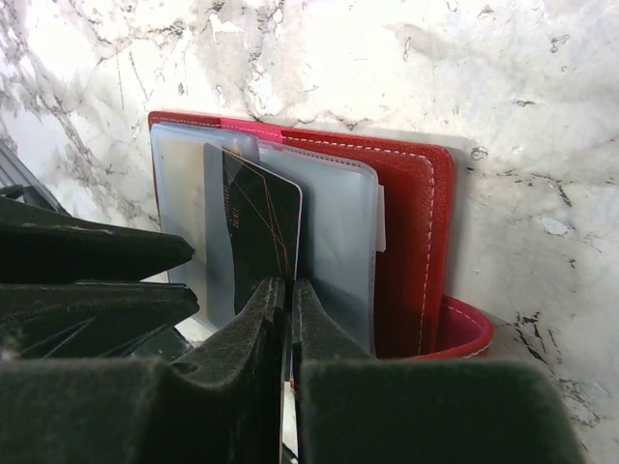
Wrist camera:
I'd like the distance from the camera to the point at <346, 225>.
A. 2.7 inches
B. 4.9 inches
B
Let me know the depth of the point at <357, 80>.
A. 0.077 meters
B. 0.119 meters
B
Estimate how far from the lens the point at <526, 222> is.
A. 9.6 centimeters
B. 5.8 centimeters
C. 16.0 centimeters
A
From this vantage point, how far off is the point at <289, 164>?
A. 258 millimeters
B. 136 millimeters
B
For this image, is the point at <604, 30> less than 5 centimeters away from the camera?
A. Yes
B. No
B
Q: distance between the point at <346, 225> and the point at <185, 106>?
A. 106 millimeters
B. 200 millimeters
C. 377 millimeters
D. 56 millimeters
A
